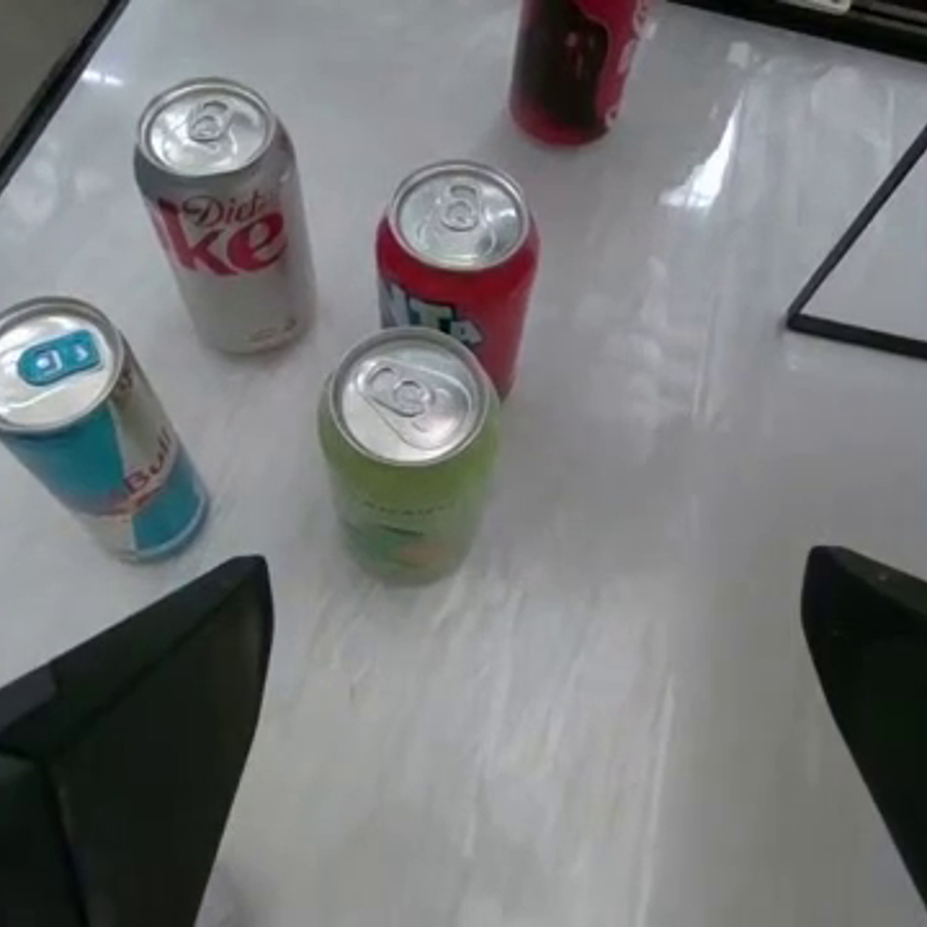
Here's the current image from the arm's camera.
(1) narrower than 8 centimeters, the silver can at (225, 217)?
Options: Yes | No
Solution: Yes
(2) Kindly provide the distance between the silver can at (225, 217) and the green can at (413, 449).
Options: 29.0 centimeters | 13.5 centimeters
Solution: 13.5 centimeters
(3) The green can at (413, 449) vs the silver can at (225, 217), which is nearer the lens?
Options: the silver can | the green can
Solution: the green can
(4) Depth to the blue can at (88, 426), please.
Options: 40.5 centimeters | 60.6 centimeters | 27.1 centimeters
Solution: 27.1 centimeters
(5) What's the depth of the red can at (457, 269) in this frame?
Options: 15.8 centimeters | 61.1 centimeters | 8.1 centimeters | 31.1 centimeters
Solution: 31.1 centimeters
